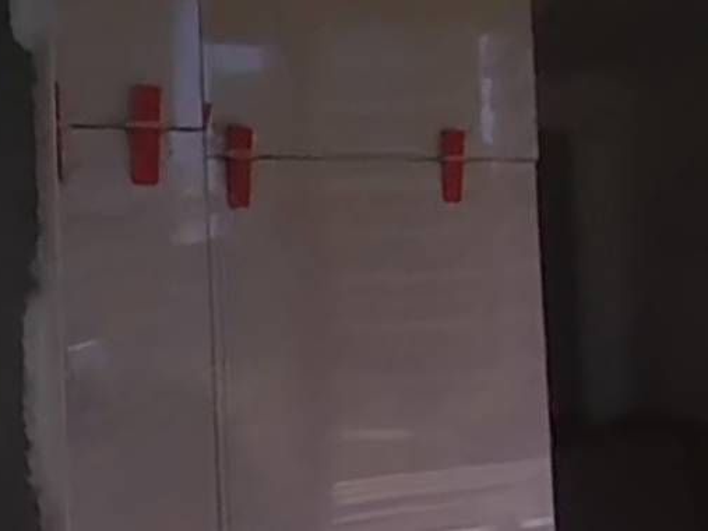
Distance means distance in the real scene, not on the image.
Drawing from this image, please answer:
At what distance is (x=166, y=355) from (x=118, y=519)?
13.1 centimetres

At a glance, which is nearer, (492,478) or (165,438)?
(165,438)

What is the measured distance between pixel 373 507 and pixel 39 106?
2049 mm

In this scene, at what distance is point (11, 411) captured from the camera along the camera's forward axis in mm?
236

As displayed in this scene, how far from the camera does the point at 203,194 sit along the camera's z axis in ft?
2.456

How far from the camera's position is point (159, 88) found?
0.725 m

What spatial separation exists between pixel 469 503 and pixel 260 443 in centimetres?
52.3

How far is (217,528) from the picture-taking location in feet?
2.472

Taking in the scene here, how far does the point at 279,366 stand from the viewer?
229.2 centimetres

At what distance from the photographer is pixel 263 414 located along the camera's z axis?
229.3cm

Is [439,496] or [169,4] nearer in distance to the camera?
[169,4]

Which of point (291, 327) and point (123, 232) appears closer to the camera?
point (123, 232)

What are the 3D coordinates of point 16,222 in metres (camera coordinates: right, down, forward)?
(-0.081, -0.010, 0.236)

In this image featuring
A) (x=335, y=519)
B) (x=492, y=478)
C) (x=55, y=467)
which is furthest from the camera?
(x=335, y=519)

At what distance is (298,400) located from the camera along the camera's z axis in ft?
7.403

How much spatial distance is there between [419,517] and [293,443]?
33.6 cm

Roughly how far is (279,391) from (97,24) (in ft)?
5.416

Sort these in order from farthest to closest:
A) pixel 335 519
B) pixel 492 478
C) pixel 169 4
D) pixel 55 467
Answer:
pixel 335 519 > pixel 492 478 > pixel 169 4 > pixel 55 467

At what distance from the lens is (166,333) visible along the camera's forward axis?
0.741 meters

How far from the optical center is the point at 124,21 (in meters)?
0.705

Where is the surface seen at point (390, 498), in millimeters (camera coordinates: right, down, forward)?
(80, 515, 2167)

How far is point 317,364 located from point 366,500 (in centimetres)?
33.1

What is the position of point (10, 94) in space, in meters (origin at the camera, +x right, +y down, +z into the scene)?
(-0.083, -0.041, 0.236)
